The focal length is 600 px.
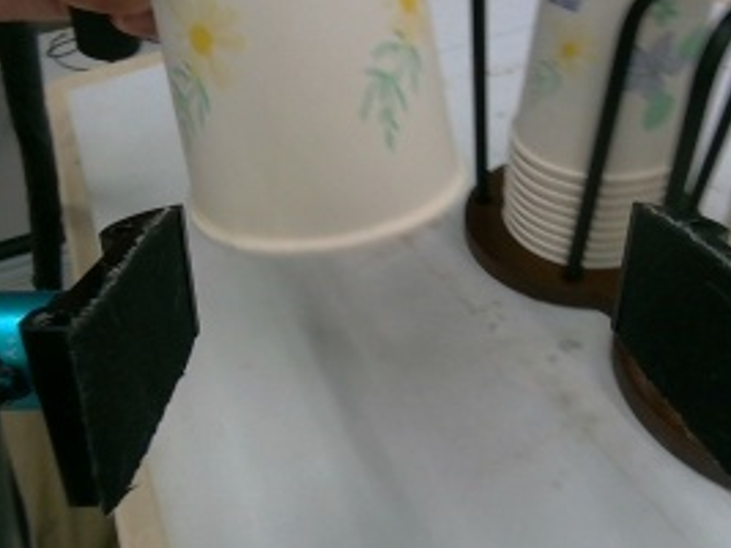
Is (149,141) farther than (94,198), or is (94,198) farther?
(149,141)

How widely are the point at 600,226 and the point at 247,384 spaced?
0.153 m

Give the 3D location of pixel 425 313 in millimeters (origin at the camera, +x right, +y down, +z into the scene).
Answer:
(26, 17, 256)

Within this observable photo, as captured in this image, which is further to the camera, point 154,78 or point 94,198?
point 154,78

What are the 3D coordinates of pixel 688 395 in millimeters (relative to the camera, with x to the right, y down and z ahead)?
(48, 18, 89)

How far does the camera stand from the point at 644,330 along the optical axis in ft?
0.328

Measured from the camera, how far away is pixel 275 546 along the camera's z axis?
0.188 meters

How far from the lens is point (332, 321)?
25.8 cm

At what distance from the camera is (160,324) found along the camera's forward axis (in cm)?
9.5

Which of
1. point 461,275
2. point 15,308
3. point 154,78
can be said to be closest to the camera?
point 15,308

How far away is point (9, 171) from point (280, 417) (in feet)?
5.897

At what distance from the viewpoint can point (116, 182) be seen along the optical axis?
365 mm

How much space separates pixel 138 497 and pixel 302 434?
0.198 feet

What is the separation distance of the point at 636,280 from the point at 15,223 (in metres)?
1.673

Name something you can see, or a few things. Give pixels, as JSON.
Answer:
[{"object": "cup", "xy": [308, 80]}]

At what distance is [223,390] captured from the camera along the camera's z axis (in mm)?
236

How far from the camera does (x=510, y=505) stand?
0.625 feet

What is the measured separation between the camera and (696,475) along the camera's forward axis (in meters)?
0.192
